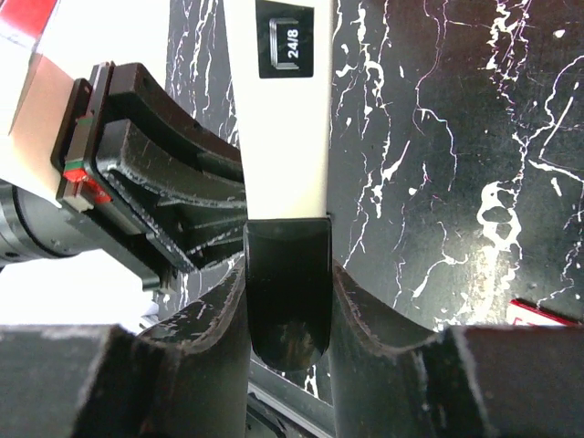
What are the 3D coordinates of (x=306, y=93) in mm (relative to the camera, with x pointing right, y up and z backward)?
(3, 32, -88)

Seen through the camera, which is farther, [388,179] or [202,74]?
[202,74]

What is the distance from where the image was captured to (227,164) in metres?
0.188

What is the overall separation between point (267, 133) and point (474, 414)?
0.256 ft

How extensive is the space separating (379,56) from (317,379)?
0.963 ft

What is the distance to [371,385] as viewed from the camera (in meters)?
0.066

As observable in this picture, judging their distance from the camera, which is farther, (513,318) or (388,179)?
(388,179)

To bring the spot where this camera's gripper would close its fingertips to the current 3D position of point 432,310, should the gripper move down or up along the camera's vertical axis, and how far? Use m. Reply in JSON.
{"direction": "down", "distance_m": 0.044}

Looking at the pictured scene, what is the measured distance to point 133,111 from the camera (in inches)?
6.05

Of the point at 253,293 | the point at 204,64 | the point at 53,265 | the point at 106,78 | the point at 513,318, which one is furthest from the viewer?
the point at 53,265

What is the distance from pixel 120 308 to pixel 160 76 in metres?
0.420

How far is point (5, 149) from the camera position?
0.374 ft

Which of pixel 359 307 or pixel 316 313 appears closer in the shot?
pixel 359 307

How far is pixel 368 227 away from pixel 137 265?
0.614 ft

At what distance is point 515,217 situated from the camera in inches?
8.65

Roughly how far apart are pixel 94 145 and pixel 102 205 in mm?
26

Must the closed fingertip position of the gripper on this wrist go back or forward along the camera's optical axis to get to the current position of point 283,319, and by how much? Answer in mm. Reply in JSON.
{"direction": "back", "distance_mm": 27}

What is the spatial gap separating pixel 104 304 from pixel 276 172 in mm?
631

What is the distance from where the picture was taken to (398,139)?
0.281 metres

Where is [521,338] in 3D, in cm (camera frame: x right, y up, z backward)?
(2.2, -1.1, -3.4)

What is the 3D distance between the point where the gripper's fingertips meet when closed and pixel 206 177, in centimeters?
6.1

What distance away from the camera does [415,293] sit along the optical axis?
10.51 inches

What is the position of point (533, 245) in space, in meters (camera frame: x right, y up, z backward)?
(0.143, -0.013, -0.213)

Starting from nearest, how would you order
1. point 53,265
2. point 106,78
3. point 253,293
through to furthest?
1. point 253,293
2. point 106,78
3. point 53,265

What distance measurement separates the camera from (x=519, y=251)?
0.218 meters

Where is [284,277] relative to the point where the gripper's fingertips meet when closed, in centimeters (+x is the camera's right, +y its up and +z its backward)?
(-0.2, 0.1, 3.0)

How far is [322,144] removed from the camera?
9.8cm
